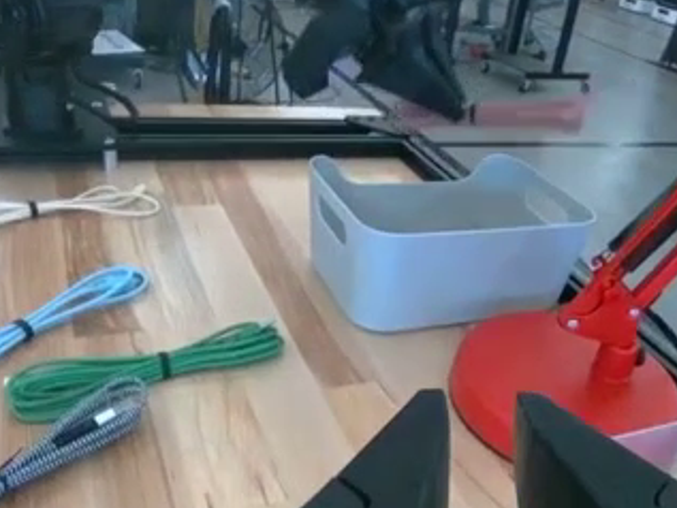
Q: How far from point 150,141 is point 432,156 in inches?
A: roughly 11.7 inches
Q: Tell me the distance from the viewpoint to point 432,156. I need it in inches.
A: roughly 31.0 inches
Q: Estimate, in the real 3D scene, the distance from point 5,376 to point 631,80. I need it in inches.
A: roughly 235.4 inches
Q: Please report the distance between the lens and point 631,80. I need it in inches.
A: roughly 220.2 inches
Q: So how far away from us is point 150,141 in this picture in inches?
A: roughly 28.4 inches
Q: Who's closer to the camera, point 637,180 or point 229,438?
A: point 229,438
